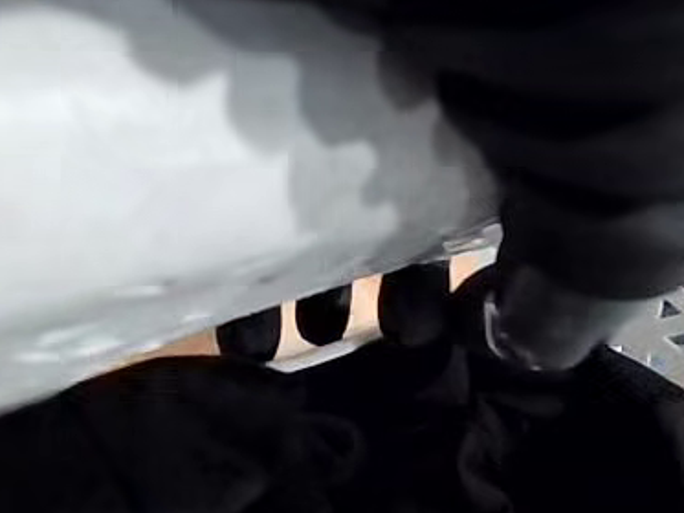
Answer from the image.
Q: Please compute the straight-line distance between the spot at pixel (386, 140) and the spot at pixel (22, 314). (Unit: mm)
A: 50 mm
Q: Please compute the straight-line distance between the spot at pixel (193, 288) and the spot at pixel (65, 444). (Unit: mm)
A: 45 mm
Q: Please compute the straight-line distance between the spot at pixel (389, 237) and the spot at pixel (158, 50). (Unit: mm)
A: 43 mm
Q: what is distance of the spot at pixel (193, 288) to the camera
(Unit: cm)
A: 7.7 cm
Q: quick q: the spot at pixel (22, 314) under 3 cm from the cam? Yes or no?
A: No
